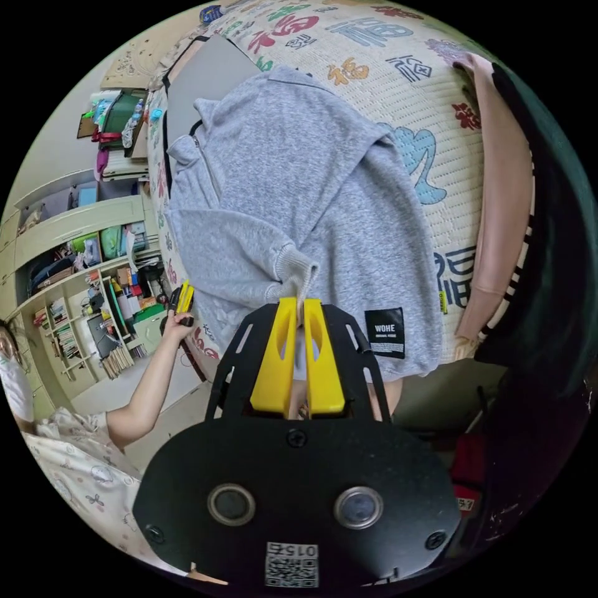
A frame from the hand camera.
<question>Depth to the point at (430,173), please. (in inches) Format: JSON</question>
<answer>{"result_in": 6.4}</answer>
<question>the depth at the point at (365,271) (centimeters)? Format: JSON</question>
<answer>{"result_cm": 25.9}</answer>
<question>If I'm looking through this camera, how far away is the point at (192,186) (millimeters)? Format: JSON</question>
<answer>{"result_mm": 406}</answer>
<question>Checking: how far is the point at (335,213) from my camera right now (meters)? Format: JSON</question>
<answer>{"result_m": 0.244}</answer>
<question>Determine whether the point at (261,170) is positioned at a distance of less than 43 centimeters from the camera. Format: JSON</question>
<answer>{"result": true}</answer>
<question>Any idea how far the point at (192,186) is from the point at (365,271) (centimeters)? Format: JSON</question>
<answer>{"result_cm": 55.7}</answer>
